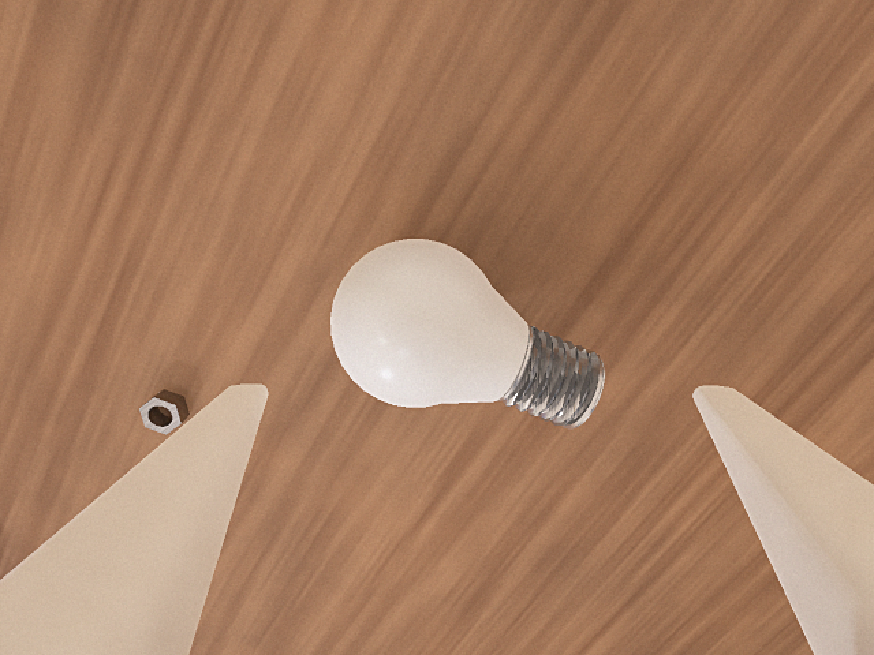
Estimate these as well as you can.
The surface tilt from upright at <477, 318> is 43 degrees.
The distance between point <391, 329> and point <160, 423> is 11 centimetres.
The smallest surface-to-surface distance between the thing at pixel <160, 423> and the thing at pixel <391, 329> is 7 centimetres.
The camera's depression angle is 71 degrees.
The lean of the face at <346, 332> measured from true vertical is 42 degrees.
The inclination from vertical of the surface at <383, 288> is 46 degrees.
